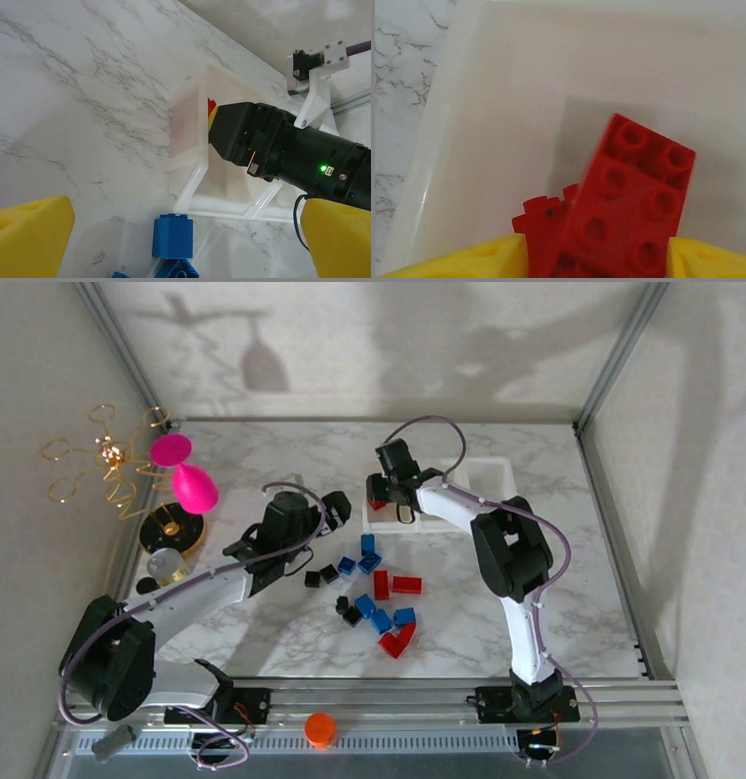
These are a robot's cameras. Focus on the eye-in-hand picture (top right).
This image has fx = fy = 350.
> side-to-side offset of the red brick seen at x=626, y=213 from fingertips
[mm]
right: 8
